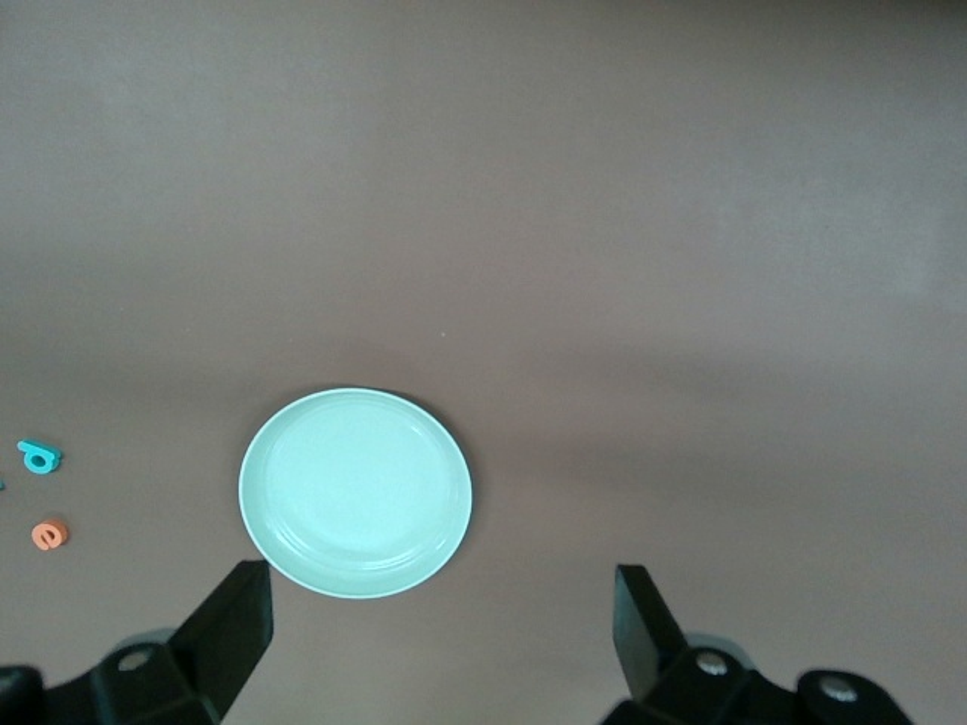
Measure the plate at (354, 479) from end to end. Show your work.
Physical span ≈ 19.8 cm
Edge pixels: (239, 493), (470, 493)
Span in the image = 470 − 239 = 231 px
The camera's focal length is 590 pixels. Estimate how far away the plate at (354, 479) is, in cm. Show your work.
Depth = focal length × physical span ÷ span in the image = 590 × 19.8 ÷ 231 = 50.6 cm
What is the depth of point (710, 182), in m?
0.46
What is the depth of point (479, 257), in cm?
47.6
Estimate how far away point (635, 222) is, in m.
0.47
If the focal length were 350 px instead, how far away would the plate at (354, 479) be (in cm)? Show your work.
Depth = focal length × physical span ÷ span in the image = 350 × 19.8 ÷ 231 = 30.0 cm
